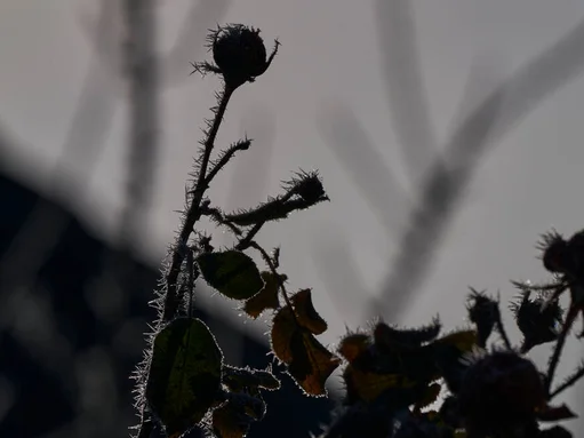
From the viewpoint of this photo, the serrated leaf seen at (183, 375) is 20.7 in away.
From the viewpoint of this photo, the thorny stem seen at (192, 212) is 21.7 in away.
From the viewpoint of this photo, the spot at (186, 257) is 21.4 in away.
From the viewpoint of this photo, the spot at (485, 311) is 18.9 in away.
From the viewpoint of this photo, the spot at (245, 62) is 22.8 in away.
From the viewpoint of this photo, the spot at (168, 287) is 21.6 in away.
